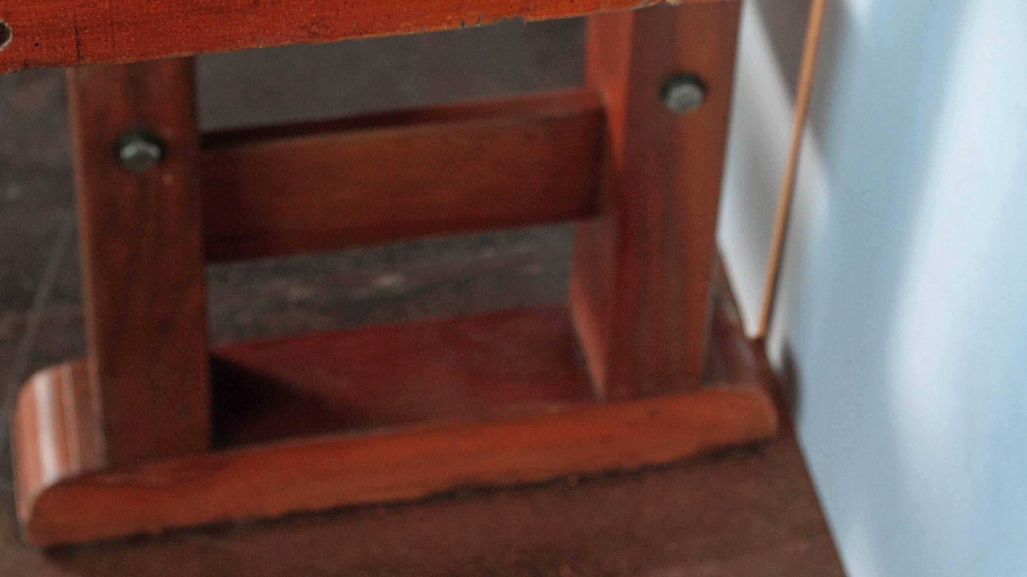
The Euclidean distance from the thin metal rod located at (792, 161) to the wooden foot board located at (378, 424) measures 0.32 metres.
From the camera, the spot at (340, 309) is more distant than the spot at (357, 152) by 0.25 metres.
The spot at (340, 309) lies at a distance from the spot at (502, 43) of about 0.33 metres.
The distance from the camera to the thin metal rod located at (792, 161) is 1.66 metres.
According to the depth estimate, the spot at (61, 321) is 1.76 metres from the camera.
